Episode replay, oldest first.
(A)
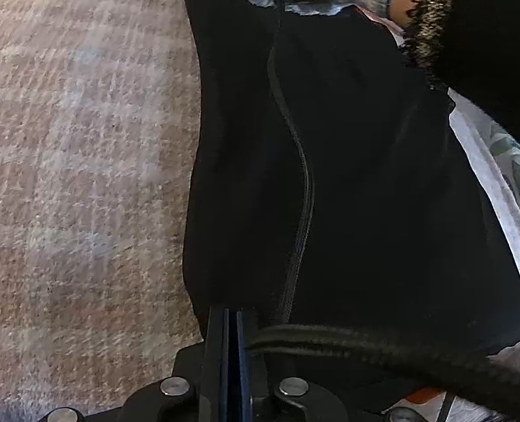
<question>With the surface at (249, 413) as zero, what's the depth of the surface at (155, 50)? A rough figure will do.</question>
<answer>142 millimeters.</answer>
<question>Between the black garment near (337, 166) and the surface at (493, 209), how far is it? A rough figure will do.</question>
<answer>268 millimeters.</answer>
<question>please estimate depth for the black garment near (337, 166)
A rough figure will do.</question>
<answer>235 millimeters.</answer>
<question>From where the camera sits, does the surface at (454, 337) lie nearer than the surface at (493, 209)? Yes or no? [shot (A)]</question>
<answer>Yes.</answer>
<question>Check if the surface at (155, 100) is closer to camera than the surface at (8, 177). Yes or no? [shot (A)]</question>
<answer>No.</answer>
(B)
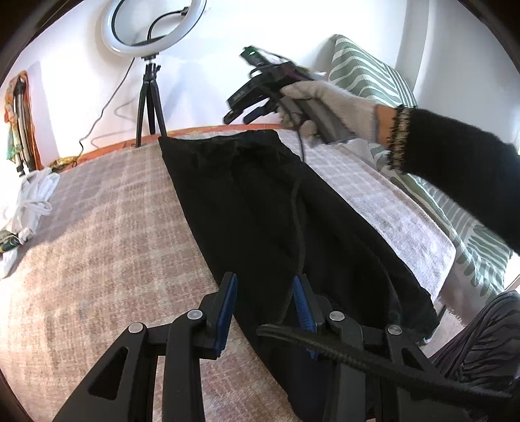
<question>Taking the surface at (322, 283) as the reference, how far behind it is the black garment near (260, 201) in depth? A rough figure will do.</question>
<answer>75 millimeters.</answer>
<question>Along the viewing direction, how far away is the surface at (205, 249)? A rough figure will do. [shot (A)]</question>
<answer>152 millimeters.</answer>
